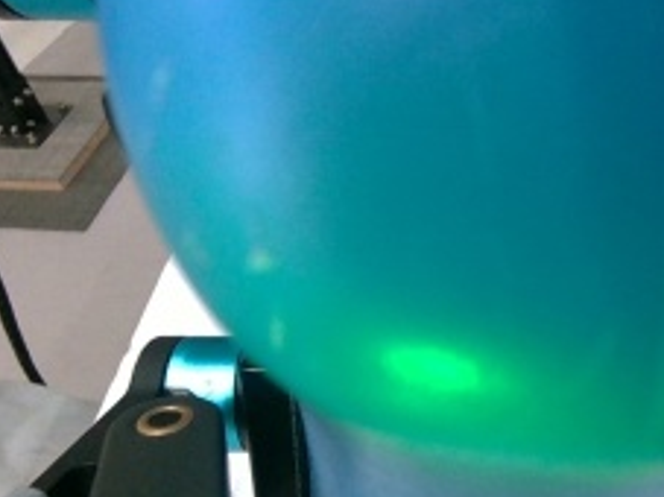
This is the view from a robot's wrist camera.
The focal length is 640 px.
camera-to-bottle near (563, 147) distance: 4 cm.
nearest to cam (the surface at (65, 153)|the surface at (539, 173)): The surface at (539, 173).
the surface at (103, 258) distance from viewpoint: 140 cm.
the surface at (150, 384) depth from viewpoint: 9 cm.
